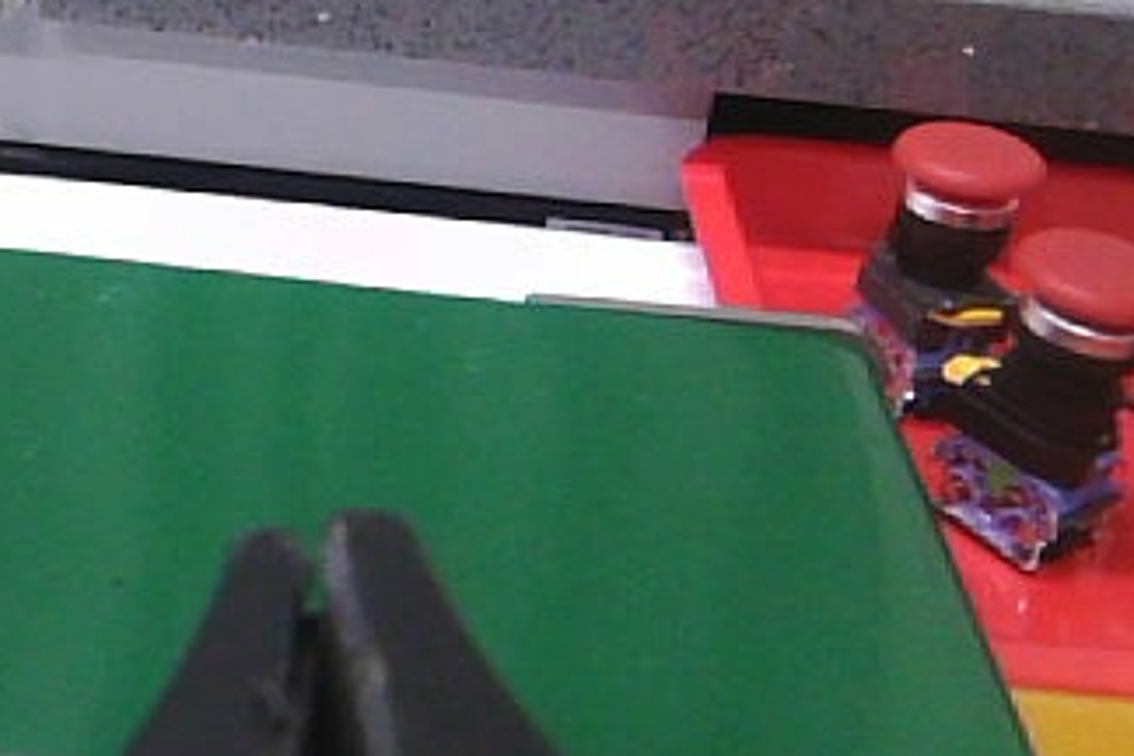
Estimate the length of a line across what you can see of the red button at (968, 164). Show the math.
True size ≈ 3.5 cm
Endpoints: (901, 164), (1044, 164)
Apparent size = 1044 − 901 = 143 px
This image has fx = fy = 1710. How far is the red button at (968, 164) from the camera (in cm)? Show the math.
Depth = focal length × true size ÷ apparent size = 1710 × 3.5 ÷ 143 = 41.9 cm
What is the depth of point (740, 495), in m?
0.31
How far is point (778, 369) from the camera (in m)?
0.35
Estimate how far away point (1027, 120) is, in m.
0.51
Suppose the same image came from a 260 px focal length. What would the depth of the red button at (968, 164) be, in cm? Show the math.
Depth = focal length × true size ÷ apparent size = 260 × 3.5 ÷ 143 = 6.4 cm
